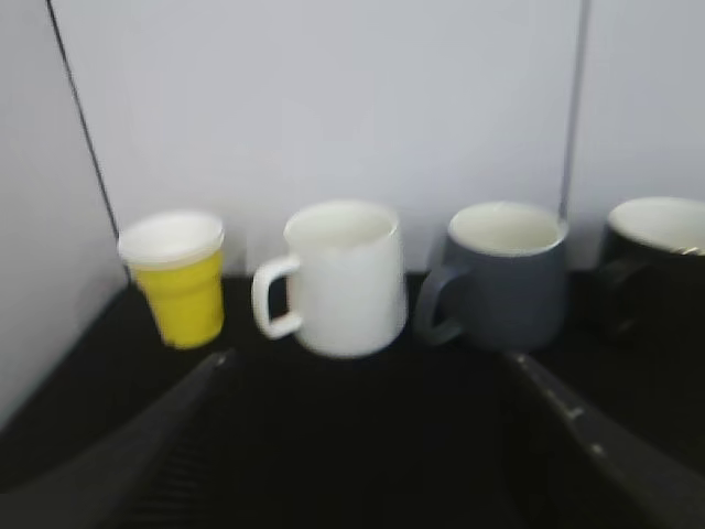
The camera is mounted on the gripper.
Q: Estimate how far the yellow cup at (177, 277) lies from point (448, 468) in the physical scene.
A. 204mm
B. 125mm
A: A
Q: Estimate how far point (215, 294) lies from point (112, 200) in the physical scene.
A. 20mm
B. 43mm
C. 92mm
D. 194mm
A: D
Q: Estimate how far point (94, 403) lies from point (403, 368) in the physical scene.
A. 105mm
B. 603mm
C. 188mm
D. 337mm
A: C
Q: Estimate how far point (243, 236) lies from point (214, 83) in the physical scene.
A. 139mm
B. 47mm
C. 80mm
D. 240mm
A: A
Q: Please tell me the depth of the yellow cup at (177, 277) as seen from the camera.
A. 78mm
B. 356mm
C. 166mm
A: B
